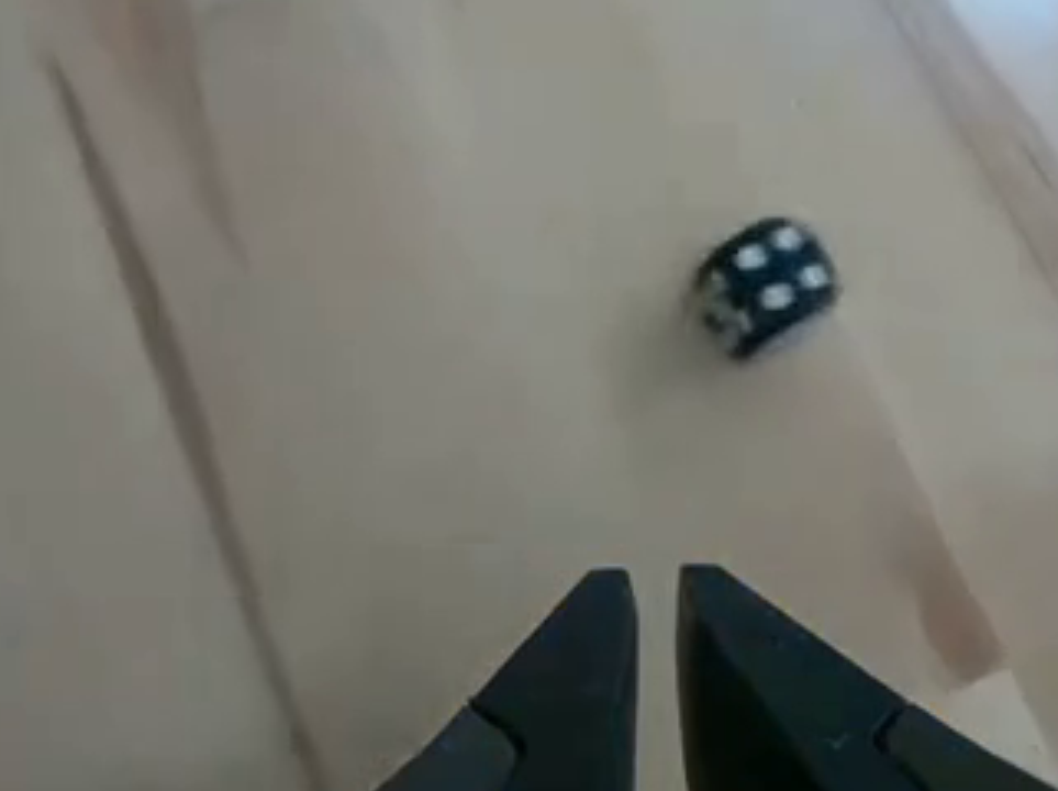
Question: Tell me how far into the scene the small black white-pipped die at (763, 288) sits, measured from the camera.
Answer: ~13.5 cm

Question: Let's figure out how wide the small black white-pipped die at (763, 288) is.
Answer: ~1.8 cm

